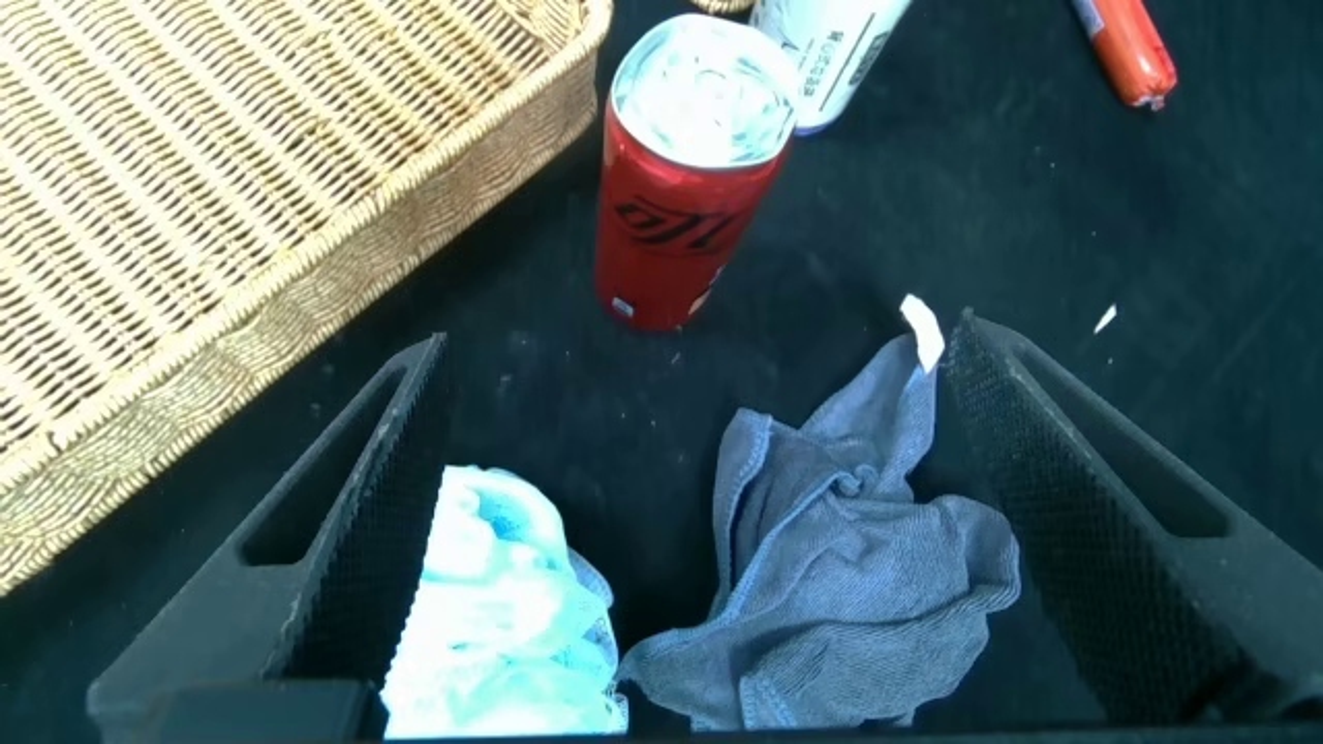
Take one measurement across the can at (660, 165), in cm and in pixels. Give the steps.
Physical size ≈ 5.0 cm
Opposite edges: (605, 147), (762, 199)
Size in the image = sqrt((762 - 605)^2 + (199 - 147)^2) = 165 px
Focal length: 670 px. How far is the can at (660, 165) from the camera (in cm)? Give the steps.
Depth = focal length * physical size / size in the image = 670 * 5.0 / 165 = 20.3 cm
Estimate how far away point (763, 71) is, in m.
0.193
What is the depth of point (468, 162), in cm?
27.7
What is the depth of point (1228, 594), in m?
0.068
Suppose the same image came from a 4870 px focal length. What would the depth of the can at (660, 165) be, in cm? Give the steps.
Depth = focal length * physical size / size in the image = 4870 * 5.0 / 165 = 147.6 cm
